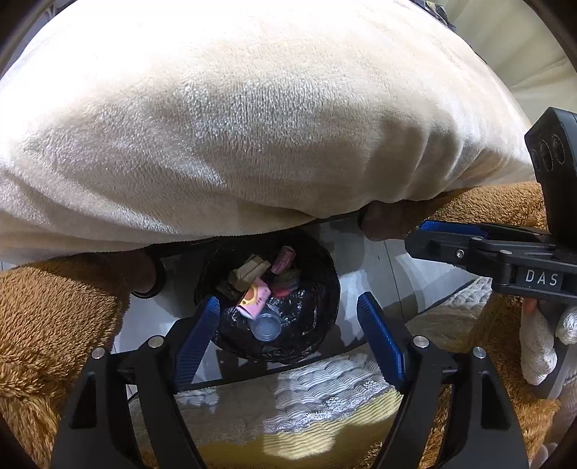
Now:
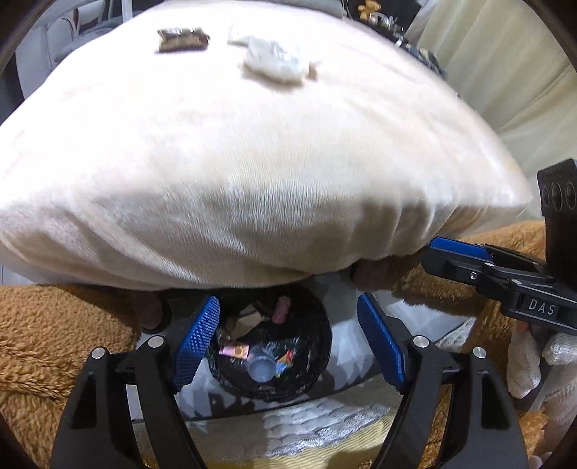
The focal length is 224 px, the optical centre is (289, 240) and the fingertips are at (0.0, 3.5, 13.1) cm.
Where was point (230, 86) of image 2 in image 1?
out of view
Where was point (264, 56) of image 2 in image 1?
out of view
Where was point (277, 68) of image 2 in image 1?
out of view
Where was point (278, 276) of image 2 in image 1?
[275, 219]
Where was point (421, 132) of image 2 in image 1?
[439, 57]
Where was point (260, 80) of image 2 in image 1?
out of view
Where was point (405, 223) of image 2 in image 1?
[430, 155]
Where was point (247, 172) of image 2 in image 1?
[214, 65]
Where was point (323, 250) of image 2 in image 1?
[330, 184]
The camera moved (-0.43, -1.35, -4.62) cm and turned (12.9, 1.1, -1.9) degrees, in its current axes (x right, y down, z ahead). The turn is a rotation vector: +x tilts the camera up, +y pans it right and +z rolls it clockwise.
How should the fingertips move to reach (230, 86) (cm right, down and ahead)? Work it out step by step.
Match in image 1: out of view, so can't triangulate
Estimated depth ≈ 13.8 cm
Right of the camera ≈ -4.6 cm
Down from the camera ≈ -12.0 cm
Offset = (right, down, depth) - fingertips = (-4.6, -12.0, 13.8) - (0.0, 3.5, 13.1) = (-4.6, -15.5, 0.7) cm
Between the fingers? no
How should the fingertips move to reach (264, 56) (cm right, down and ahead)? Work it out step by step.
Match in image 1: out of view, so can't triangulate
Estimated depth ≈ 13.0 cm
Right of the camera ≈ -2.0 cm
Down from the camera ≈ -14.5 cm
Offset = (right, down, depth) - fingertips = (-2.0, -14.5, 13.0) - (0.0, 3.5, 13.1) = (-2.0, -18.0, -0.1) cm
Between the fingers? no
